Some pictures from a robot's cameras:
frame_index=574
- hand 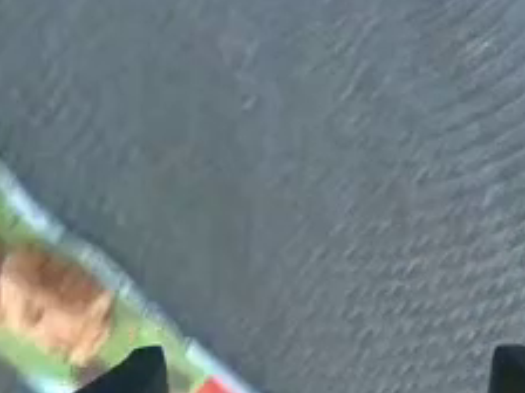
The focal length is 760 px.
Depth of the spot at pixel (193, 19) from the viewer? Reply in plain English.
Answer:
In camera coordinates, the spot at pixel (193, 19) has a depth of 175 millimeters.
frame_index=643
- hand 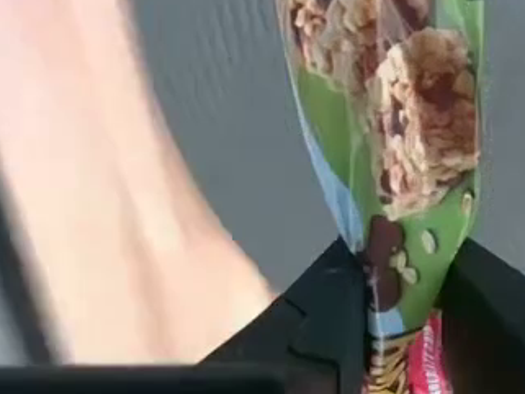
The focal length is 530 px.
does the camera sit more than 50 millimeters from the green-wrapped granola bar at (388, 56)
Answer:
Yes.
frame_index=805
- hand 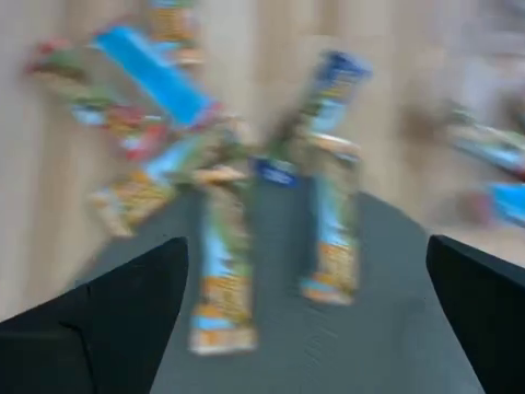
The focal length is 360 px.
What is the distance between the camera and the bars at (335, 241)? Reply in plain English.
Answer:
Along the camera's viewing axis, the bars at (335, 241) is 268 millimeters out.
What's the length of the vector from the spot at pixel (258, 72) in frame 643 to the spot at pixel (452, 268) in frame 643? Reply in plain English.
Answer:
The spot at pixel (452, 268) in frame 643 lies at a distance from the spot at pixel (258, 72) in frame 643 of about 132 millimeters.
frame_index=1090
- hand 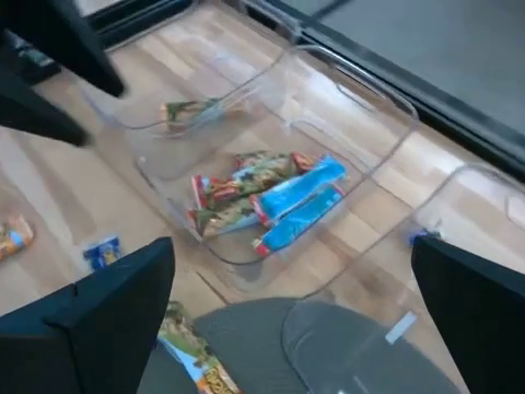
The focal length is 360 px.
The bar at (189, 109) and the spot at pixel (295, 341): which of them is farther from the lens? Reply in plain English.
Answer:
Of the bar at (189, 109) and the spot at pixel (295, 341), the one with the larger depth is the bar at (189, 109).
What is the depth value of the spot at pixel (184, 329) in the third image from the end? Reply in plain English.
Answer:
Looking through the camera, the spot at pixel (184, 329) in the third image from the end is about 233 millimeters away.
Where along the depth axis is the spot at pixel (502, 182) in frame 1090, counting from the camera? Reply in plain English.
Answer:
Measured from the camera, the spot at pixel (502, 182) in frame 1090 is 444 millimeters away.
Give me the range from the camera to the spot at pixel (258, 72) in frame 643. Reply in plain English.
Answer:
The camera is separated from the spot at pixel (258, 72) in frame 643 by 197 millimeters.
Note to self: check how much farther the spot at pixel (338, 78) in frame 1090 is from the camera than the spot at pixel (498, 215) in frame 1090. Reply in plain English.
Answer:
The distance from the camera to the spot at pixel (338, 78) in frame 1090 exceeds that to the spot at pixel (498, 215) in frame 1090 by 127 millimeters.
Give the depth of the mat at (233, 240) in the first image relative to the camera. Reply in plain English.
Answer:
The z-distance from the camera to the mat at (233, 240) in the first image is 184 millimeters.
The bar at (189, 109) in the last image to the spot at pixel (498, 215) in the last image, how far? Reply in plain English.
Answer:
Straight-line distance, the bar at (189, 109) in the last image to the spot at pixel (498, 215) in the last image: 417 millimeters.
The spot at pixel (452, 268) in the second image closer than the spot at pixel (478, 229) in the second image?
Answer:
Yes.
